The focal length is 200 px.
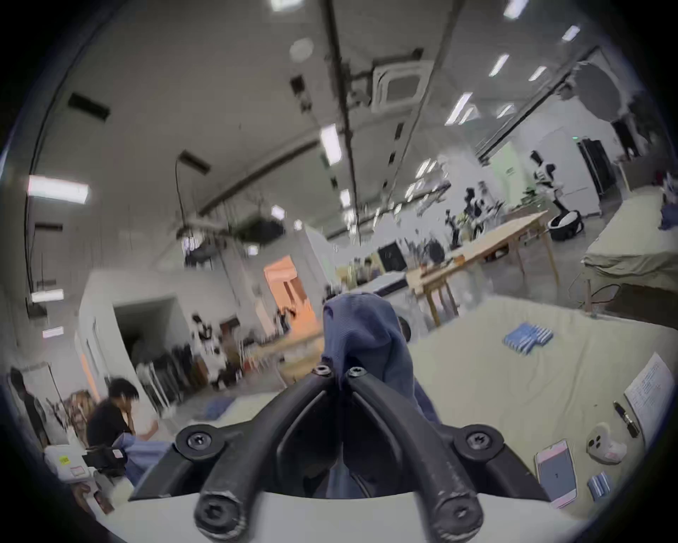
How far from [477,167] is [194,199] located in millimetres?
9444

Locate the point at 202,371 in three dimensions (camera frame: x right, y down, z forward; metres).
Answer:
(-3.342, 2.455, 3.797)

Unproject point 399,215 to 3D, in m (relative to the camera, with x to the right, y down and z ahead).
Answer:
(2.972, -2.737, 9.271)

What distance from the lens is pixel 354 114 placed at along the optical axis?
4.983 metres

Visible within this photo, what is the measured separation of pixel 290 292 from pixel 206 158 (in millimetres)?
5035

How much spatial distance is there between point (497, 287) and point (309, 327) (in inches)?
98.82

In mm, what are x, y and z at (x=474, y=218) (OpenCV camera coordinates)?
(2928, -1152, 3612)

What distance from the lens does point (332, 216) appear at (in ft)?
32.443

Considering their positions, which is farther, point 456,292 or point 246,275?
point 246,275

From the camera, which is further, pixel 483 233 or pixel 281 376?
pixel 483 233

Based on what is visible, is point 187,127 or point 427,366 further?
point 187,127

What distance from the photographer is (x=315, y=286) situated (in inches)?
260.10

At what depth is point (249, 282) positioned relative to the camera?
6294 millimetres

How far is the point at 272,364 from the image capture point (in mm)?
3770

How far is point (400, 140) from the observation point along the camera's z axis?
7.309 meters

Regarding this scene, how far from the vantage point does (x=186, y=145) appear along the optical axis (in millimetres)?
3269

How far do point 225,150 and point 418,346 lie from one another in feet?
19.775

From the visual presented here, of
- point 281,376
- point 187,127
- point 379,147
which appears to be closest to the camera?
point 281,376

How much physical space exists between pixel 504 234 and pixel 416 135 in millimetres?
7173

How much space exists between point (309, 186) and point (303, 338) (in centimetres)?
817.9

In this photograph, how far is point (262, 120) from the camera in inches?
153.98

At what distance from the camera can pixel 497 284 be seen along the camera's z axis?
2.294m

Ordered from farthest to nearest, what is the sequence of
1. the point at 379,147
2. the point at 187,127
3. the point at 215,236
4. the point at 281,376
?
the point at 379,147 → the point at 215,236 → the point at 187,127 → the point at 281,376
